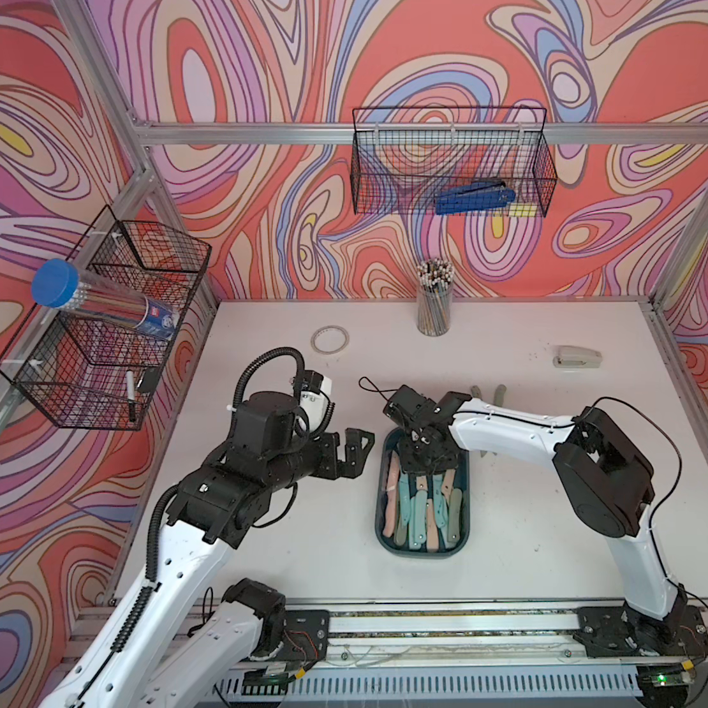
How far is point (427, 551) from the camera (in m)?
0.826
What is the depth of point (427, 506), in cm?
87.2
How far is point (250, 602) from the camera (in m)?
0.647
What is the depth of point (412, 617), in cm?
77.7
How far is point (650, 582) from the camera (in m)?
0.600
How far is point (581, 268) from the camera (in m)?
1.203
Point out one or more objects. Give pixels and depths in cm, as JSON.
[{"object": "masking tape roll", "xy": [347, 339], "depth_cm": 114.7}, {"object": "clear pencil cup", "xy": [435, 278], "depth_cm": 102.3}]
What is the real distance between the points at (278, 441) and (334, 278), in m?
0.730
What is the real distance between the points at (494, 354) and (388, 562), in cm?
51.9
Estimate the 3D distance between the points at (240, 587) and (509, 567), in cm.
44.7
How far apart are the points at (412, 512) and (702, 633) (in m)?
0.501
